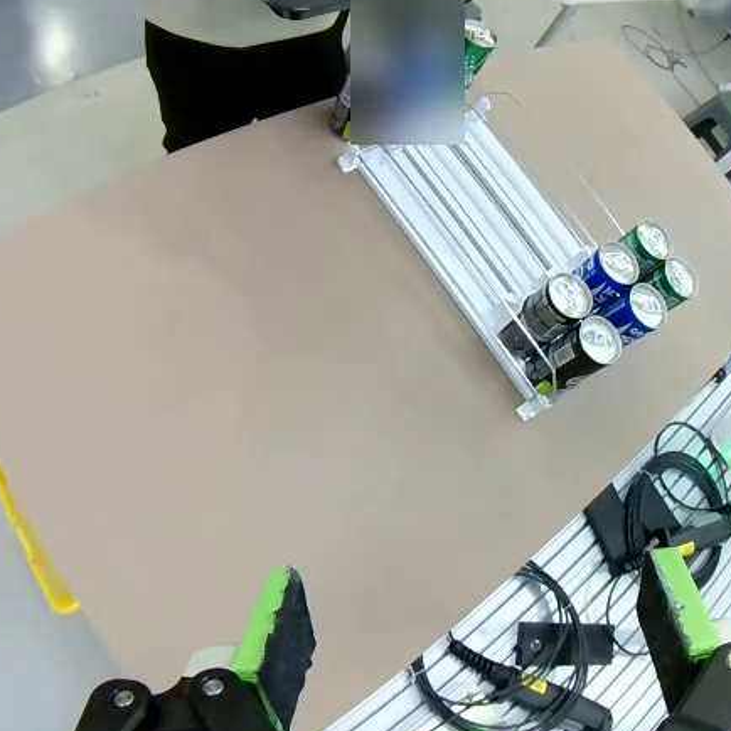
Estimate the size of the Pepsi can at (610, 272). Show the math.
True size ≈ 5.1 cm
Edges: (593, 255), (628, 290)
Size in the image = sqrt((628 - 593)^2 + (290 - 255)^2) = 49 px
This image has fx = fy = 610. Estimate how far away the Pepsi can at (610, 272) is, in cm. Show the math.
Distance = focal length * true size / size in the image = 610 * 5.1 / 49 = 63.5 cm
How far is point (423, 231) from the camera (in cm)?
69.9
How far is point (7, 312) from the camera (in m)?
0.503
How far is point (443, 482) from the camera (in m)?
0.624
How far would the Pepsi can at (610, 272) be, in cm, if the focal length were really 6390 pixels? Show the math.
Distance = focal length * true size / size in the image = 6390 * 5.1 / 49 = 665.1 cm
